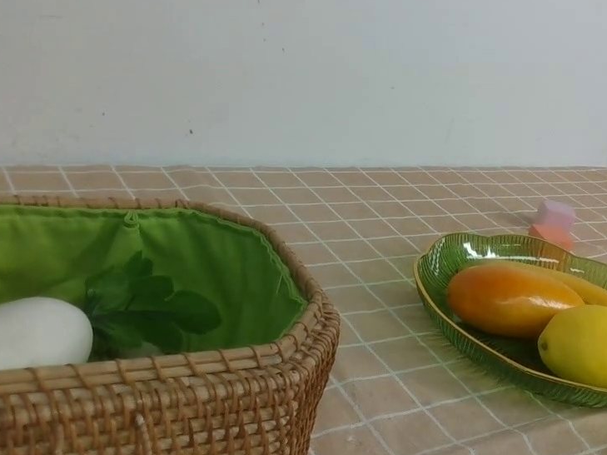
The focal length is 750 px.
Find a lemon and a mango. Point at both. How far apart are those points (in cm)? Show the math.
Lemon: at (594, 349), depth ~ 55.3 cm
Mango: at (505, 299), depth ~ 60.7 cm
Difference in the image plane ~ 6.6 cm
Depth difference = 60.7 - 55.3 = 5.4 cm
Distance = sqrt(difference in the image plane**2 + depth difference**2) = sqrt(6.6**2 + 5.4**2) = 8.5 cm
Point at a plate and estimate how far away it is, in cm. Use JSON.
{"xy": [509, 357], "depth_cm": 60.5}
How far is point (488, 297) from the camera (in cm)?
61.2
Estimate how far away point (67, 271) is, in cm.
42.1
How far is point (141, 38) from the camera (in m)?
0.734
